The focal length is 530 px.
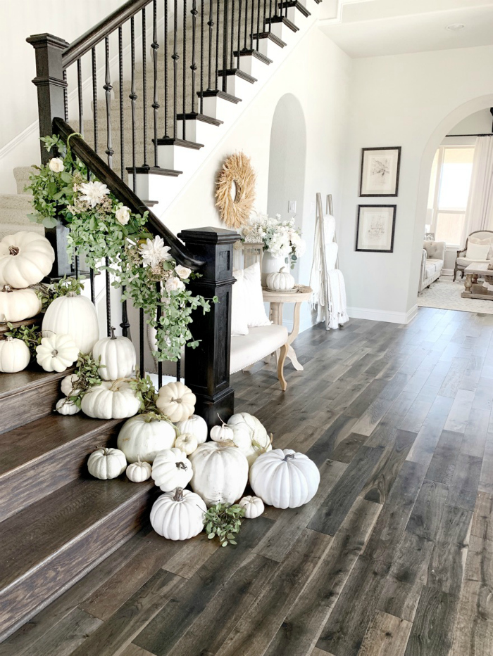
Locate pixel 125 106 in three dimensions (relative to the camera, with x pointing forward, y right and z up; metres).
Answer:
(4.31, -0.99, 1.80)

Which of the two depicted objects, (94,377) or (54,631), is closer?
(54,631)

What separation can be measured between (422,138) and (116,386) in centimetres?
528

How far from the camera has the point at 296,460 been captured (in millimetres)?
2451

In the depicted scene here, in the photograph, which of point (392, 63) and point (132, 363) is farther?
point (392, 63)

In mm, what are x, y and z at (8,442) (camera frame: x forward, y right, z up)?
(2072, -932, -449)

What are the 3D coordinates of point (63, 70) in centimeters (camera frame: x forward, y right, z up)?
(253, -87, 123)

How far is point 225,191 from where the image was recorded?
409 cm

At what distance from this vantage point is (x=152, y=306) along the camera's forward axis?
97.0 inches

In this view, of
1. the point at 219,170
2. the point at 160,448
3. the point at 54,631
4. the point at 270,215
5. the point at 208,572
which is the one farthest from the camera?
the point at 270,215

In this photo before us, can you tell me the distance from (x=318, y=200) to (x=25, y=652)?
5167mm

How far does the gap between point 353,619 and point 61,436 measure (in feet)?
4.23

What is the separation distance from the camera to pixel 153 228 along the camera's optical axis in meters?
2.44

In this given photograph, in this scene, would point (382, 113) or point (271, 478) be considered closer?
point (271, 478)

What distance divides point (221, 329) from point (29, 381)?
922 millimetres

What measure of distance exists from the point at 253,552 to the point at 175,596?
38cm

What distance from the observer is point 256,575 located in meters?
1.97

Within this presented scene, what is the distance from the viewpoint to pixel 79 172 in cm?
246

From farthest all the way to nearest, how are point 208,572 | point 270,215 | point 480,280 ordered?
point 480,280 > point 270,215 > point 208,572

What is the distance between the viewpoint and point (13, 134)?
400cm

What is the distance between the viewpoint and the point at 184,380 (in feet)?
8.92

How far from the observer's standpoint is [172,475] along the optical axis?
220 cm

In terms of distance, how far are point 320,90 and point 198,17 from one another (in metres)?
1.42
